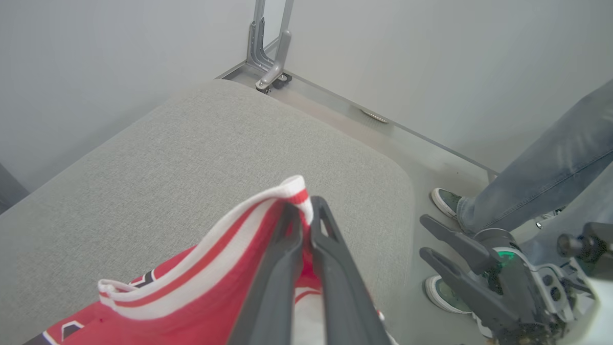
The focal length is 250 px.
Input: What distance is there between pixel (472, 135) and pixel (350, 10) (cm)? Format: JSON
Output: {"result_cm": 63.7}
Input: What's the range from the camera to pixel (332, 2) (cm)? Format: JSON
Output: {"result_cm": 87.1}
Input: Could you check if pixel (350, 10) is closer to the camera than 200 centimeters? Format: JSON
Output: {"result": true}
Input: So which is further, pixel (399, 225) or pixel (311, 10)? Format: JSON
Output: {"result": "pixel (311, 10)"}
Input: Pixel (337, 40) is how far from the camera (cm)? Format: JSON
Output: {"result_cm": 94.3}
Input: Depth check: which is nearer the camera, pixel (243, 123) or pixel (472, 135)? Format: JSON
Output: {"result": "pixel (243, 123)"}
Input: Pixel (332, 2) to pixel (399, 225), how far (cm)? Format: JSON
Output: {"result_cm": 82.2}
